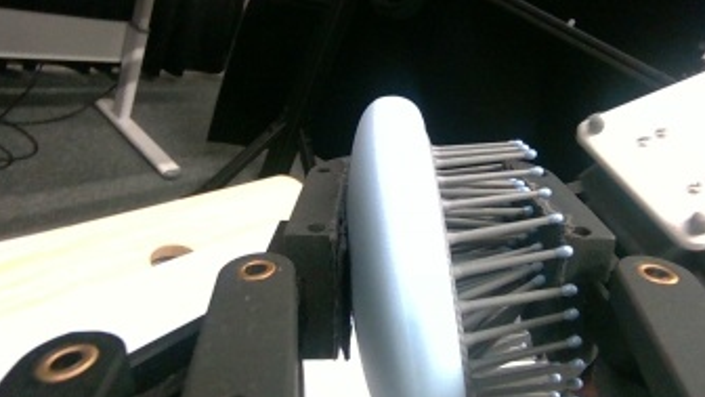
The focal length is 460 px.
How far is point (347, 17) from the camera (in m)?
1.447
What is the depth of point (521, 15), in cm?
118.7
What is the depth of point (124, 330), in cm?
35.9
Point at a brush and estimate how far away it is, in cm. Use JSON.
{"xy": [447, 356], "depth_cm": 6.5}
